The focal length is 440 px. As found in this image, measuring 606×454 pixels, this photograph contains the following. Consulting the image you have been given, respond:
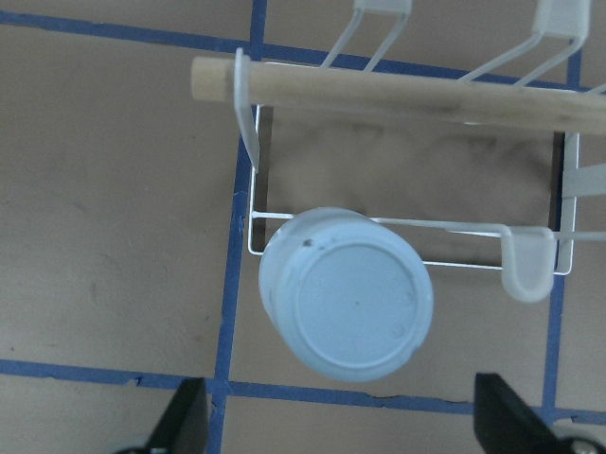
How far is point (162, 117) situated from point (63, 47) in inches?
3.25

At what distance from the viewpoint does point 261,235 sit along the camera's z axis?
12.05 inches

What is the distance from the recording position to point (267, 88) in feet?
0.443

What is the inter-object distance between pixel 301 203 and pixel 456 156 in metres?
0.117

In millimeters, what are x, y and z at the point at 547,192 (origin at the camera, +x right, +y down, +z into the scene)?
(175, -23, 319)

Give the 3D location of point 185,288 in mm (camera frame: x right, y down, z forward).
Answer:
(-86, 45, 304)

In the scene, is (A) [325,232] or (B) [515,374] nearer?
(A) [325,232]

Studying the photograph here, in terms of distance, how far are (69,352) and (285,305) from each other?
0.726 feet

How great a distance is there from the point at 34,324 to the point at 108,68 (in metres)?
0.183

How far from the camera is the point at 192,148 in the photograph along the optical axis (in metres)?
0.305

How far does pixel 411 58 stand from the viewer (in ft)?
1.032

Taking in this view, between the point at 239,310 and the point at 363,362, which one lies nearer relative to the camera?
the point at 363,362

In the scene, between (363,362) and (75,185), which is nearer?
(363,362)

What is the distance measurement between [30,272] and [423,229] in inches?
10.79

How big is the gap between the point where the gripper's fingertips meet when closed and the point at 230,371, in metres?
0.165

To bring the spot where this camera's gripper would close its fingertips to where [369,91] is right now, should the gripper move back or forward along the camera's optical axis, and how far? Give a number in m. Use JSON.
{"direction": "back", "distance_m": 0.023}

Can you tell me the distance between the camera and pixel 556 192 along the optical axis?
0.320 metres

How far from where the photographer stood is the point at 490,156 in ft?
1.040

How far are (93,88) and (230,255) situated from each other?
5.88 inches

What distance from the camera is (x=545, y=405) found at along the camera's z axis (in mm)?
318

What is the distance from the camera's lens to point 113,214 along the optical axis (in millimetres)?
301

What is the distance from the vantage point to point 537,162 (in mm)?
319

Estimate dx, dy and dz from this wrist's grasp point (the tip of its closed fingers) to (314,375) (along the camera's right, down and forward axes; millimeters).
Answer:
(-6, 46, 149)

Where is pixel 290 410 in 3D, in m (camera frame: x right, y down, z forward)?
(-0.013, 0.131, 0.307)

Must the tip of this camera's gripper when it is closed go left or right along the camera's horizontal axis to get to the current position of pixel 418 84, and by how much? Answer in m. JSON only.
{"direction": "right", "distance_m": 0.024}
